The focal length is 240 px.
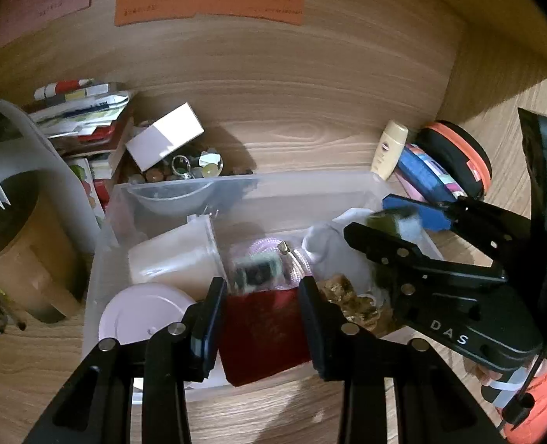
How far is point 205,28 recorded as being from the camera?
0.593 ft

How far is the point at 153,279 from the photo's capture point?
0.136 meters

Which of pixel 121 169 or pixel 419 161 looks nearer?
pixel 121 169

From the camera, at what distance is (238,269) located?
0.180 metres

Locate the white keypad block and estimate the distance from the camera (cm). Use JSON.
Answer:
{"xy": [254, 274], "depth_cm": 17.7}

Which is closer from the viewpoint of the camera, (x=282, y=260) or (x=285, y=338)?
(x=285, y=338)

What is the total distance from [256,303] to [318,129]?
0.274 m

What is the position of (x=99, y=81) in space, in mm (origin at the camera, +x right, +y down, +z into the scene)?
(-187, -154, 173)

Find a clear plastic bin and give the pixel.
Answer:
(303, 184)

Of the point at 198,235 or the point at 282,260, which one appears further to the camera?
the point at 282,260

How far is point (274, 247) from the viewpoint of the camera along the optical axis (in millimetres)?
198

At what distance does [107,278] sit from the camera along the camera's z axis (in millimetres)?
116

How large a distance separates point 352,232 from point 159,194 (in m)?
0.152

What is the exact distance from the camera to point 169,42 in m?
0.179

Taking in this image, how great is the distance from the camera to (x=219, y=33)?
19.0 cm

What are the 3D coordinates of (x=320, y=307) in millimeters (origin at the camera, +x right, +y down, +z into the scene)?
(19, 34, 90)

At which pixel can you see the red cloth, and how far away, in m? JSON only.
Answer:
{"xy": [264, 330], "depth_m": 0.108}

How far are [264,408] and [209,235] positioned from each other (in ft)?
0.435

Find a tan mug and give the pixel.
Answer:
[15,244]

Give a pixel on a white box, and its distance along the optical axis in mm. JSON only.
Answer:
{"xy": [165, 136], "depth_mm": 189}

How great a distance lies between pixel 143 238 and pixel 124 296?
0.366 feet

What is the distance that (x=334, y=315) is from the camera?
8.4cm
